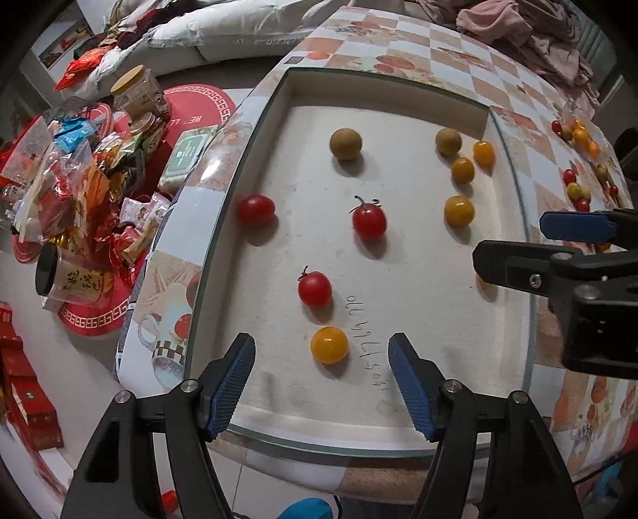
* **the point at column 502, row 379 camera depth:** 0.133 m.
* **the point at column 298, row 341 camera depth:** 0.148 m.
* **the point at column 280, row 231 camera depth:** 0.167 m.
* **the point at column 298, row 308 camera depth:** 0.153 m.
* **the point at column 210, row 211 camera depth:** 0.179 m.
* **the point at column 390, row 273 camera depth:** 0.156 m.
